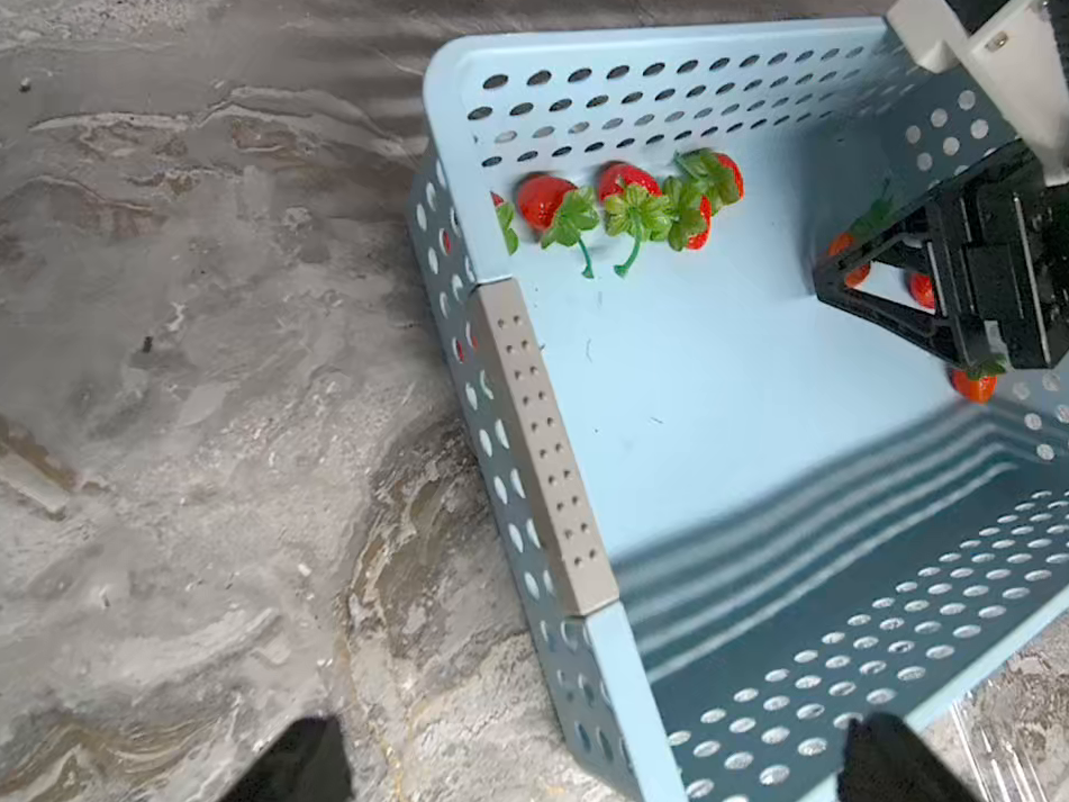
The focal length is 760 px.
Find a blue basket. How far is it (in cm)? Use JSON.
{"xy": [795, 538], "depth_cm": 31.7}
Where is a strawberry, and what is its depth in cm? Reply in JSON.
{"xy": [637, 210], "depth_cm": 30.1}
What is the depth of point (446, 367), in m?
0.267
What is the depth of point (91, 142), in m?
0.236
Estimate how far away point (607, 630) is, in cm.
18.8
